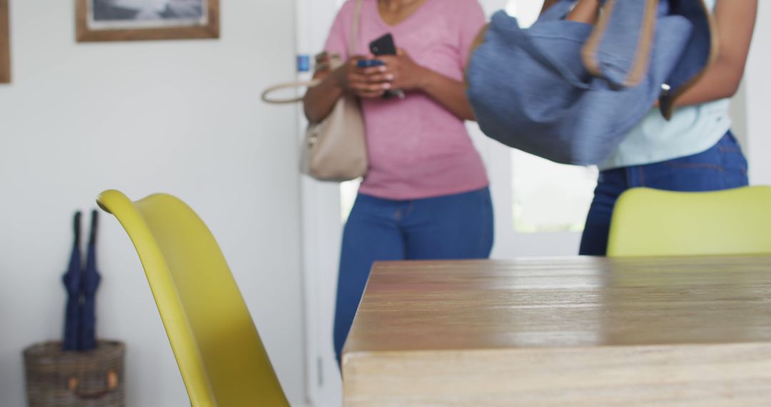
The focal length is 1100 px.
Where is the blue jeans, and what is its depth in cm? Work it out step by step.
Pixel: (407, 240)
Endpoints: (338, 278), (489, 197)
Apparent span = sqrt((489 - 338)^2 + (278 - 197)^2) = 171 px
True span: about 40.3 cm
Depth = focal length * true span / apparent span = 1100 * 40.3 / 171 = 259.2 cm
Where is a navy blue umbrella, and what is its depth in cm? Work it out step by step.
Pixel: (73, 293)
Endpoints: (69, 350), (78, 211)
Apparent span = sqrt((78 - 69)^2 + (350 - 211)^2) = 139 px
True span: about 45.0 cm
Depth = focal length * true span / apparent span = 1100 * 45.0 / 139 = 356.1 cm
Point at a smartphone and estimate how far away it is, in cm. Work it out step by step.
Pixel: (386, 49)
Endpoints: (382, 36), (395, 96)
Apparent span = sqrt((395 - 382)^2 + (96 - 36)^2) = 61 px
True span: about 14.4 cm
Depth = focal length * true span / apparent span = 1100 * 14.4 / 61 = 259.7 cm
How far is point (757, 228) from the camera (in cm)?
227.6
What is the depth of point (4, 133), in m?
3.71
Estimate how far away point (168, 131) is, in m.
3.71
